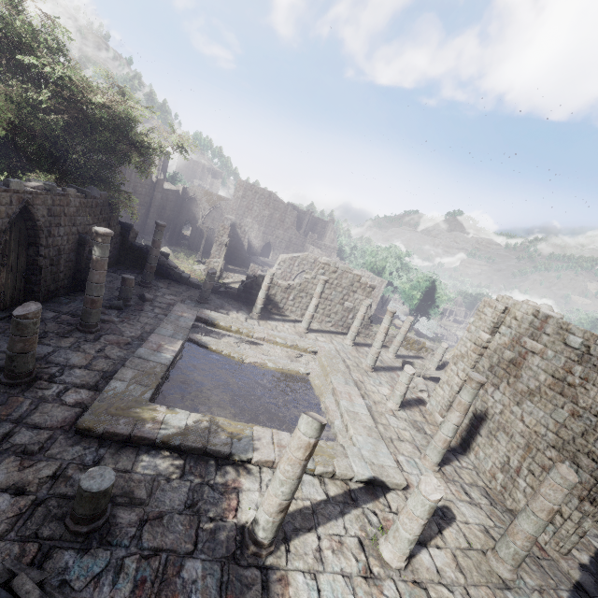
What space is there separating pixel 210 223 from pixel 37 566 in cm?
4876

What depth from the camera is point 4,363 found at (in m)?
8.63

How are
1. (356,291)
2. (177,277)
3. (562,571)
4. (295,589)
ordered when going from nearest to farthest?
(295,589) → (562,571) → (177,277) → (356,291)

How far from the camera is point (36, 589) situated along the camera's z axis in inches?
176

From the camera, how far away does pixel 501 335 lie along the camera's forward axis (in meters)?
13.3

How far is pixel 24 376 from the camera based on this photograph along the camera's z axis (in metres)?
8.17

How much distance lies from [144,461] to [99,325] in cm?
674

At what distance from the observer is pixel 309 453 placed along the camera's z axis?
5691 millimetres

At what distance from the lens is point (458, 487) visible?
10.9 metres

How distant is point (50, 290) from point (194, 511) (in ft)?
37.6

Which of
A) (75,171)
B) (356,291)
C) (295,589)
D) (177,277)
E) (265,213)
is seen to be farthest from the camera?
(265,213)

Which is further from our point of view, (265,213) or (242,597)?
(265,213)

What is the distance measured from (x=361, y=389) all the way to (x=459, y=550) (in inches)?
296

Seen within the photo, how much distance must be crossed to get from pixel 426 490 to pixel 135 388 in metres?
8.36

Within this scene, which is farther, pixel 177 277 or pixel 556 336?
pixel 177 277

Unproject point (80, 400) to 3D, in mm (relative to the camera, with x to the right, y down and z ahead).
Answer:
(-6100, 2834, 8359)

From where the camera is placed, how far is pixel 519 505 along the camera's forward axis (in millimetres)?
10680

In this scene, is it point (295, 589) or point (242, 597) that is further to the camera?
point (295, 589)

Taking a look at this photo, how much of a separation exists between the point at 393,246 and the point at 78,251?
5202cm

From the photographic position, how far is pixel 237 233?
136 ft

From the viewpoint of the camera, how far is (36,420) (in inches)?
290

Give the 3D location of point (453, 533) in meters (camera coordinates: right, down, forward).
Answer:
(4.51, 6.82, 8.71)

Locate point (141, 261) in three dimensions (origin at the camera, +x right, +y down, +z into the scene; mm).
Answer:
(-10556, -2537, 20047)
